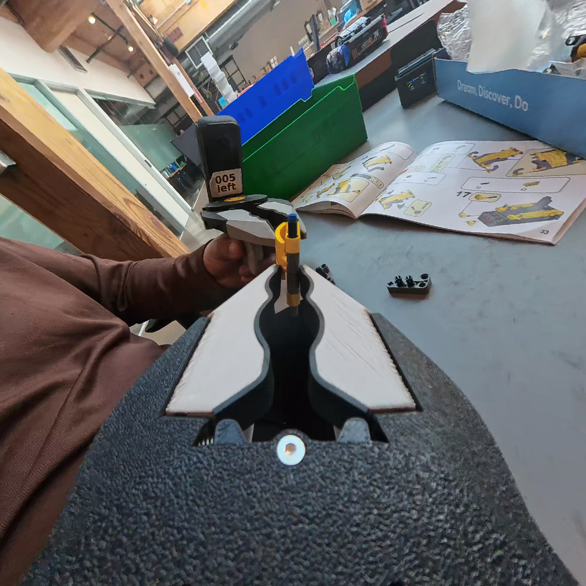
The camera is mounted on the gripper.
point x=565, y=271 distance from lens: 5.9 inches
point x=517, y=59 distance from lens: 8.6 inches
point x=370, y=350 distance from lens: 3.2 inches
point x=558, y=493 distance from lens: 3.9 inches
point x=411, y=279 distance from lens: 7.4 inches
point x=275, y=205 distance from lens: 10.0 inches
